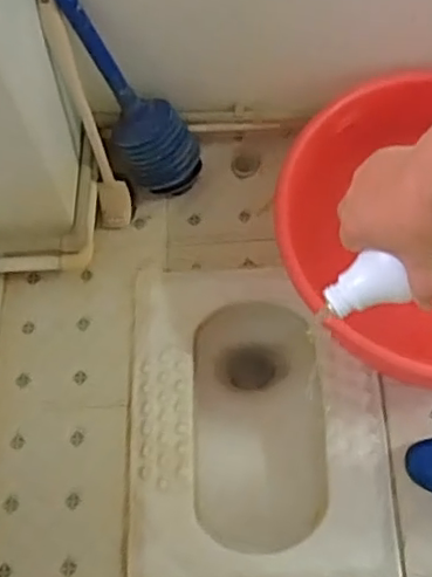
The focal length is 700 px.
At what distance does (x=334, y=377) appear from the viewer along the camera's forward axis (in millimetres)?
1127

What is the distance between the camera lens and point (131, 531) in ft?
3.536

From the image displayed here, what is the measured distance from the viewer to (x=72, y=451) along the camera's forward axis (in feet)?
3.674

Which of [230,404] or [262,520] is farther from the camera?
[230,404]

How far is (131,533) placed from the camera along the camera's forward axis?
107.6cm

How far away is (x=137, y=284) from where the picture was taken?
1228mm

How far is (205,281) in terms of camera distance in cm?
123.4

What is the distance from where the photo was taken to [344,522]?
104.9cm

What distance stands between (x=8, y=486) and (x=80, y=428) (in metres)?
0.129

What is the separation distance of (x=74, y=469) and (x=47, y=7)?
692 millimetres

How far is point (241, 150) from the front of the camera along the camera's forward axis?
1300mm

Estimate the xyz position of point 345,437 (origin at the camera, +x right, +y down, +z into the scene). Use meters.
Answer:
(0.203, 0.228, 1.090)

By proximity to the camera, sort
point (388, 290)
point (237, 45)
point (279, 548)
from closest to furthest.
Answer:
point (388, 290) < point (279, 548) < point (237, 45)

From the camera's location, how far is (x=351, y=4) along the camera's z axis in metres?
1.190

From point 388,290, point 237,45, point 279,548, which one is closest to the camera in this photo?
point 388,290

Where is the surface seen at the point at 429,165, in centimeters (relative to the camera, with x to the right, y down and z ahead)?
(13.7, -7.9, 43.6)

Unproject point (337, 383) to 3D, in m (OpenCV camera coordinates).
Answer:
(0.195, 0.149, 1.110)

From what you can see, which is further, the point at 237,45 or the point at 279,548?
the point at 237,45

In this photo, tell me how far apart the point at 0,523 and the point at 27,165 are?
52.5 centimetres

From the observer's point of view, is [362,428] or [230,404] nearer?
[362,428]

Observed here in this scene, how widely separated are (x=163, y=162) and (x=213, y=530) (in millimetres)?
599

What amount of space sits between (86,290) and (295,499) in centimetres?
49.0

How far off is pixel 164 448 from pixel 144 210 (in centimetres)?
42.2
